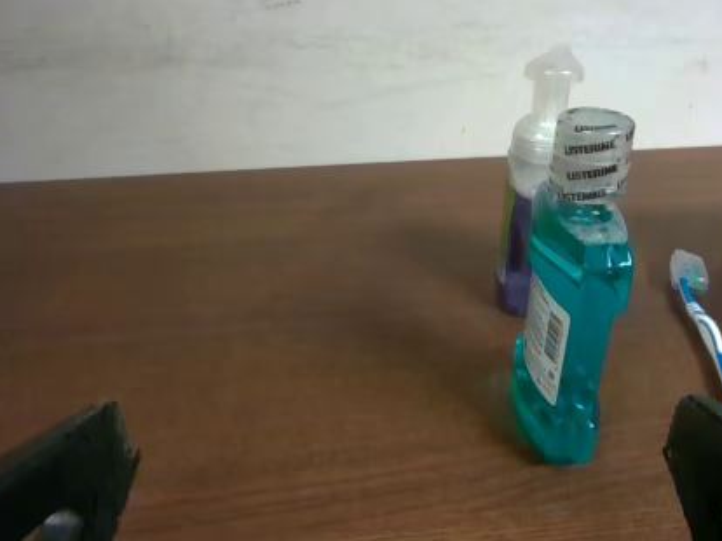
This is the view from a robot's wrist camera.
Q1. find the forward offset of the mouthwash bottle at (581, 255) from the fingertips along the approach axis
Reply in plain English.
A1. Looks like 141mm.

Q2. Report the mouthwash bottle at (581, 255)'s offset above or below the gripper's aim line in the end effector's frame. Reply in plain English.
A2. Go 44mm down.

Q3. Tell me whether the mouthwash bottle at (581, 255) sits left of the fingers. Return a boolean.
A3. false

